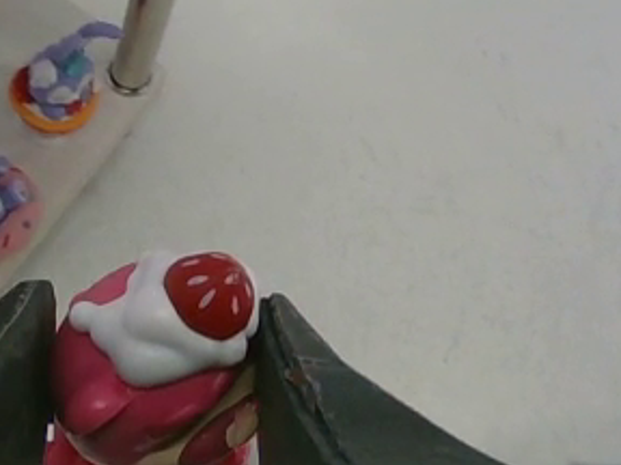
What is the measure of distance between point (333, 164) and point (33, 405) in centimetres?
51.9

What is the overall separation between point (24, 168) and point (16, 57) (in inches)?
3.09

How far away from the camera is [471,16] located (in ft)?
2.41

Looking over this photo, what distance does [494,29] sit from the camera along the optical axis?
737 mm

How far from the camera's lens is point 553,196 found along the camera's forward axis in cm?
68.9

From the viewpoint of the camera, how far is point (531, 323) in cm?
63.6

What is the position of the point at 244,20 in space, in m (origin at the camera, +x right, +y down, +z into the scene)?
(-0.051, -0.164, 0.652)

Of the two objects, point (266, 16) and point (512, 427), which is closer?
point (512, 427)

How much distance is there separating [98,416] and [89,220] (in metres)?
0.44

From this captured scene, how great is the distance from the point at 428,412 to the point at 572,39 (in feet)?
1.21

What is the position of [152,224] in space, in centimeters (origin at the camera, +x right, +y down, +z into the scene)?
(-10.7, -0.5, 56.2)

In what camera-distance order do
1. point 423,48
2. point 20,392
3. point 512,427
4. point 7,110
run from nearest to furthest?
point 20,392
point 7,110
point 512,427
point 423,48

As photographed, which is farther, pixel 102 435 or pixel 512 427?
pixel 512 427

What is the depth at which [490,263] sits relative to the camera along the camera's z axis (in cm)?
64.4

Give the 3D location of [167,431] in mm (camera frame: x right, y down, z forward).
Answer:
(-22, 30, 128)

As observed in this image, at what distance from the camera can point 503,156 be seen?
687mm

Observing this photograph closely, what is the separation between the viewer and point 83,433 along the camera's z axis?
12.8cm

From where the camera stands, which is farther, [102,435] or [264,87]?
[264,87]

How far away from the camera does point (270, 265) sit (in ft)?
1.91

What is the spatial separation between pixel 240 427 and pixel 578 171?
24.28 inches

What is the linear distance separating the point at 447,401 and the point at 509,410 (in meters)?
0.05

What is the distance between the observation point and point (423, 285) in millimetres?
617

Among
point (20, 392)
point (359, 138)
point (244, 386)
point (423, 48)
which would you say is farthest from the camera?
point (423, 48)
